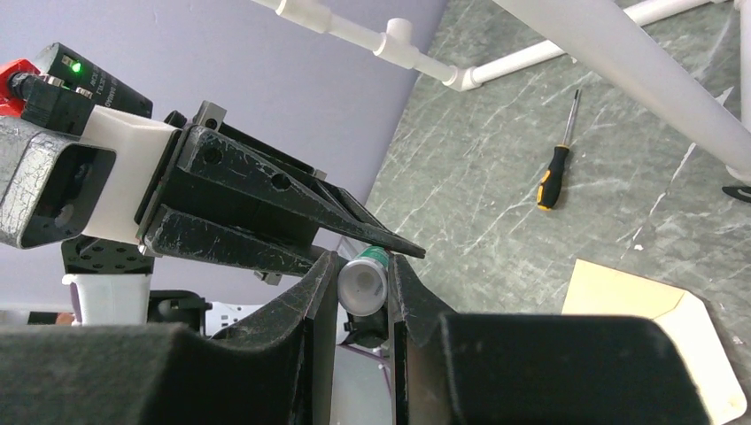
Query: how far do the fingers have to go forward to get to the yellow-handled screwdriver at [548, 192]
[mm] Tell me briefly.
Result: Something like 248 mm.
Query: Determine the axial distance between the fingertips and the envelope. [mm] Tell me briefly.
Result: 124 mm from the fingertips.
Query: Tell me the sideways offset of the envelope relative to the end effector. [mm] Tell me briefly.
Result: Approximately 261 mm to the right.
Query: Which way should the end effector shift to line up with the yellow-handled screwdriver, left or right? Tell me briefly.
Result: Confirmed: right.
